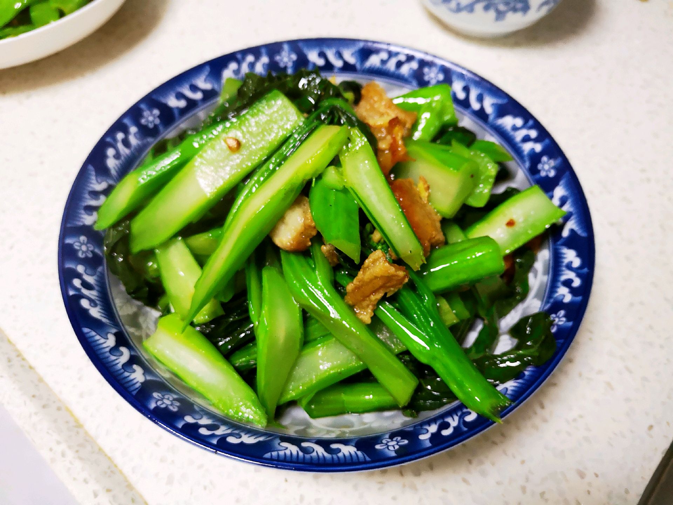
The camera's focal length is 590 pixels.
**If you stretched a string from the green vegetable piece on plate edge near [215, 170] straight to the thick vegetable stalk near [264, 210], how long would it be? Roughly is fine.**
~0.03 metres

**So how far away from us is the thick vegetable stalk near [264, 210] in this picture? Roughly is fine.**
~0.25 metres

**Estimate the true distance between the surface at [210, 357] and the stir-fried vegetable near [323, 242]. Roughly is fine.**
~0.07 metres

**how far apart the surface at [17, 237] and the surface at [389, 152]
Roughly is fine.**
~0.21 metres

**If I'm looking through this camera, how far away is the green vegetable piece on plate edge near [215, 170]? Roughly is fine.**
~0.26 metres

